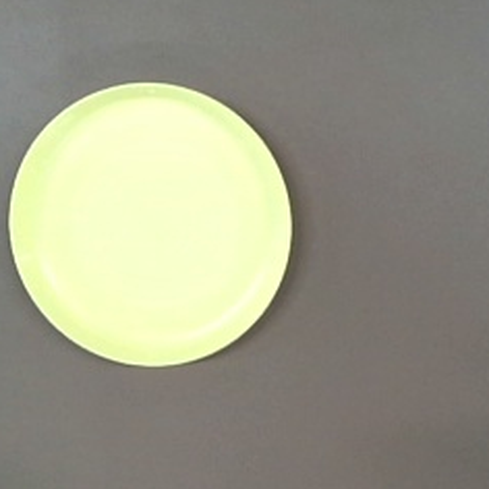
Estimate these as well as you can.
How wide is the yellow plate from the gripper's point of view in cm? 18.5 cm
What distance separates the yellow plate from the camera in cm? 53.2 cm
